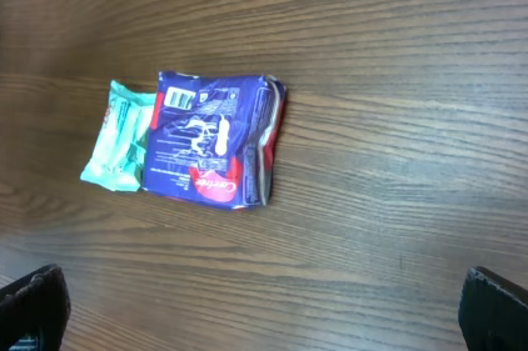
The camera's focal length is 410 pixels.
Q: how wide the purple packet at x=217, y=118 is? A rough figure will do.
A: approx. 12 cm
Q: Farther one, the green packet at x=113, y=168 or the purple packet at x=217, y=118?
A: the green packet
